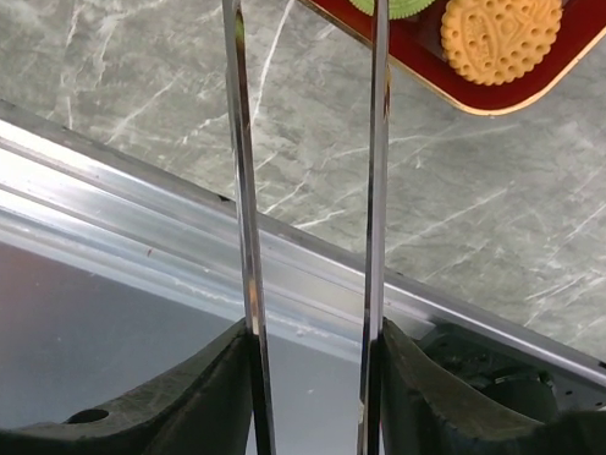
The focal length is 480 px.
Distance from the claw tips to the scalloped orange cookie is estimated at 14.6cm.
